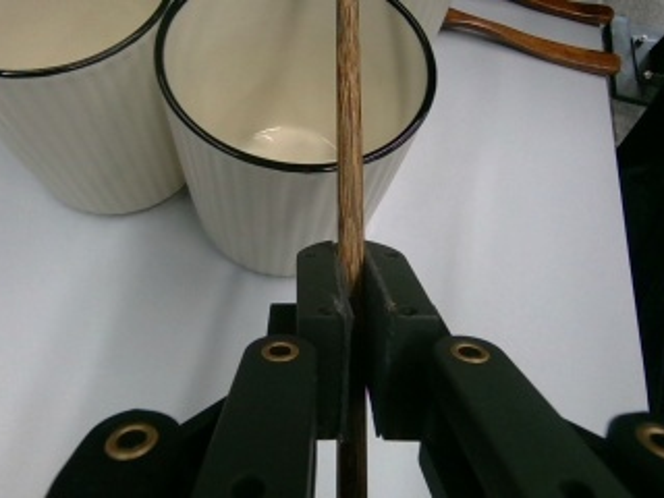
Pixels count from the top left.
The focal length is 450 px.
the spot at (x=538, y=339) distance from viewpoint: 21.8 cm
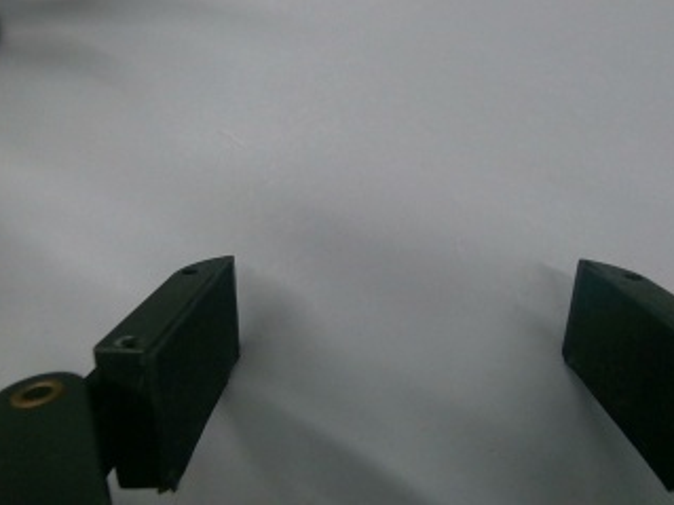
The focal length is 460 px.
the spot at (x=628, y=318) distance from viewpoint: 7.0 cm
